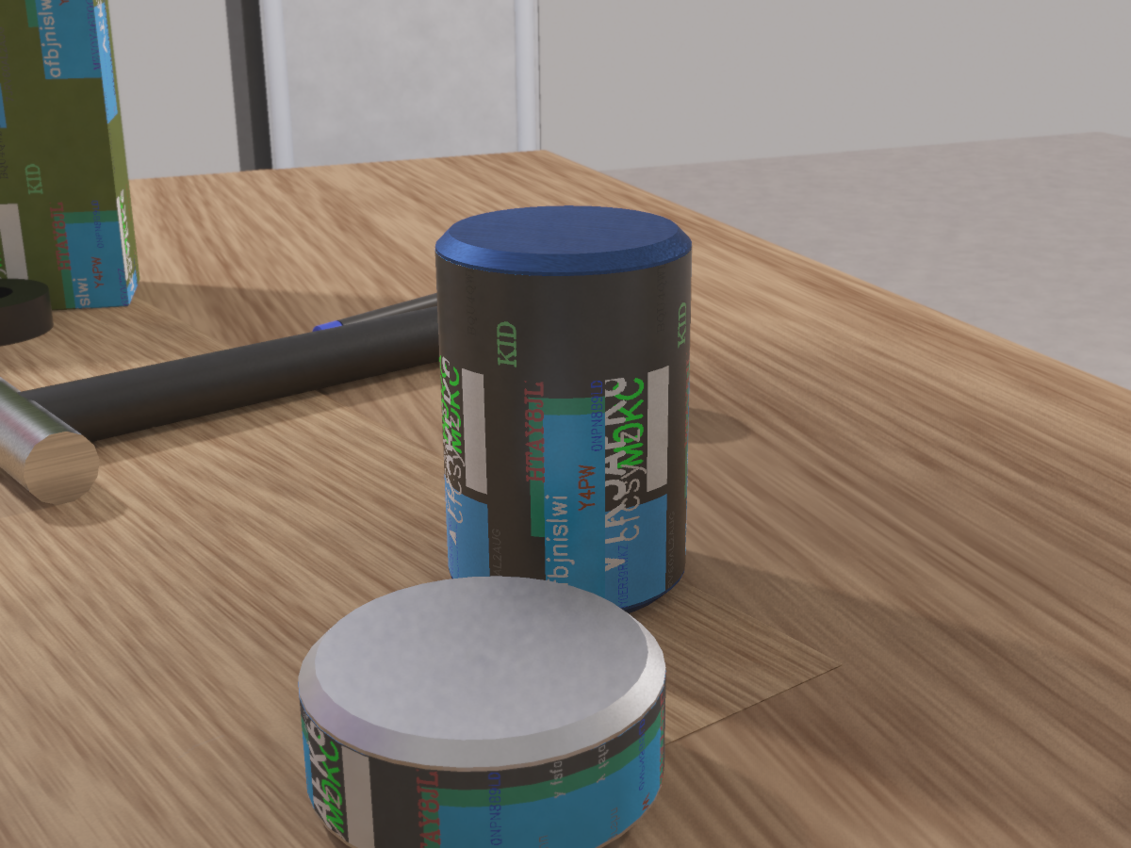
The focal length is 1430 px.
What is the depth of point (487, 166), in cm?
116.3
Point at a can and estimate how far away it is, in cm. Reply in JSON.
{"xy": [566, 398], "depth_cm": 38.9}
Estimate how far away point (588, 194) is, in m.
1.044
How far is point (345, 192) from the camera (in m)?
1.061
